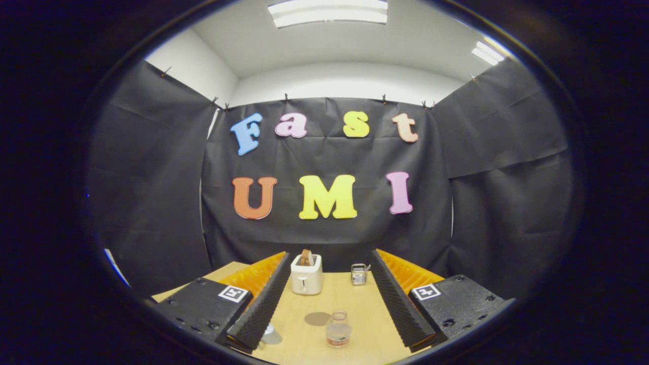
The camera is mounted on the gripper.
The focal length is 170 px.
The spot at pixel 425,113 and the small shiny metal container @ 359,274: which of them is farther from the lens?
That would be the spot at pixel 425,113.
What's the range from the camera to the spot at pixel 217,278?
Roughly 23.1 inches.
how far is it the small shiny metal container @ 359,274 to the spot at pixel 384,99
Approximately 57.8 inches.
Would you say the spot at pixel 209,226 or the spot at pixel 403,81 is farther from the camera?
The spot at pixel 403,81, it's more distant.
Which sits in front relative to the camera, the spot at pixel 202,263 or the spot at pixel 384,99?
Going with the spot at pixel 202,263.
